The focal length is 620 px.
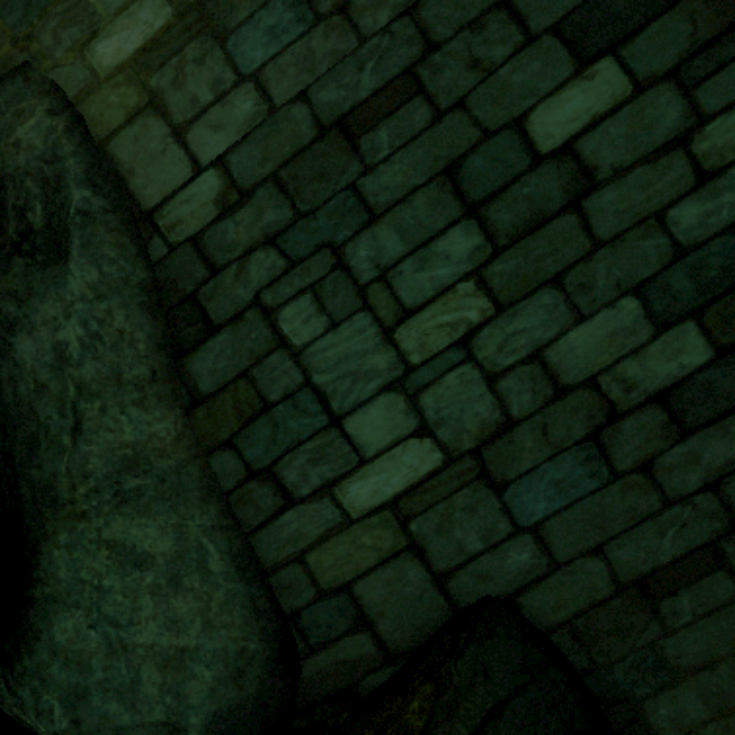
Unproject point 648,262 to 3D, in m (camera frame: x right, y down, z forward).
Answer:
(2.35, -0.84, 5.47)

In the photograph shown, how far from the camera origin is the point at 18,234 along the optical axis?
625 cm

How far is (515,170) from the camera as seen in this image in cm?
569

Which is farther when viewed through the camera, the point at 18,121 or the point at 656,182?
the point at 18,121

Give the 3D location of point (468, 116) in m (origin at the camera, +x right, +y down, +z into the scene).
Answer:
(0.87, -2.12, 5.79)

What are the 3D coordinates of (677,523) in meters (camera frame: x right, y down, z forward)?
(2.65, 1.36, 5.26)

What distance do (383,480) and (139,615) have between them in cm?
264

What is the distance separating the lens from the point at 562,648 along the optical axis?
5.32 m

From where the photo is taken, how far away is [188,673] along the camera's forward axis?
18.0 feet

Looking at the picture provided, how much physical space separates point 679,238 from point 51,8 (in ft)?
20.3

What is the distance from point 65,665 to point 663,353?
6106 millimetres

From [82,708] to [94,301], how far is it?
151 inches

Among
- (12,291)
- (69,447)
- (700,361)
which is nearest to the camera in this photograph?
(700,361)

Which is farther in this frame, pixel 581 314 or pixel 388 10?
pixel 388 10

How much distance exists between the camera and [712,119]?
549 centimetres

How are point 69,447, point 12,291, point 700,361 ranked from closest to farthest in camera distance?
1. point 700,361
2. point 69,447
3. point 12,291

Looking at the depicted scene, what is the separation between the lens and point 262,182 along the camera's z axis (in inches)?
238

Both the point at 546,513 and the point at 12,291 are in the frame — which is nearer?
the point at 546,513

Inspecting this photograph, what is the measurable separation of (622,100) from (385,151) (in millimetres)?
2008

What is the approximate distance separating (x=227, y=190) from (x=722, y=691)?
6.29 meters

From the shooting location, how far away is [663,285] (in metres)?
5.44

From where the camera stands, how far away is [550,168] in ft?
18.5

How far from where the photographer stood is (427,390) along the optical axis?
5.67 m
